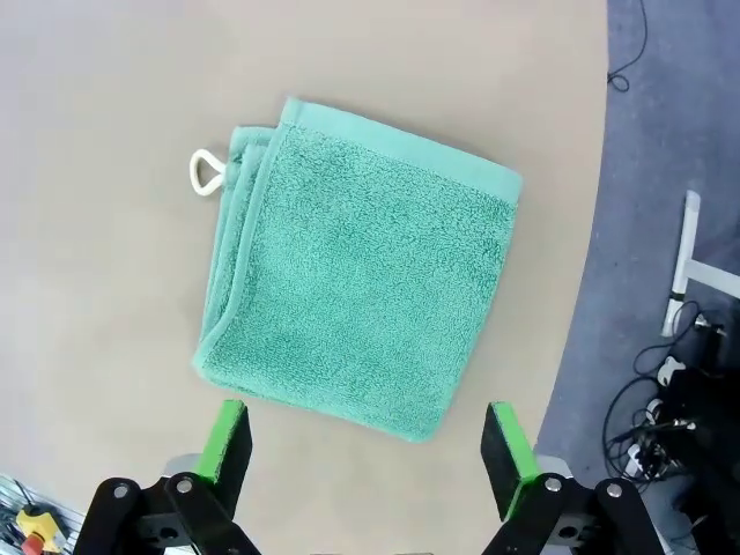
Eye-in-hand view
[request] The towel located at column 359, row 301: how wide?
(1) 32.1 in (2) 7.0 in (3) 15.0 in (4) 3.3 in
[reply] (2) 7.0 in
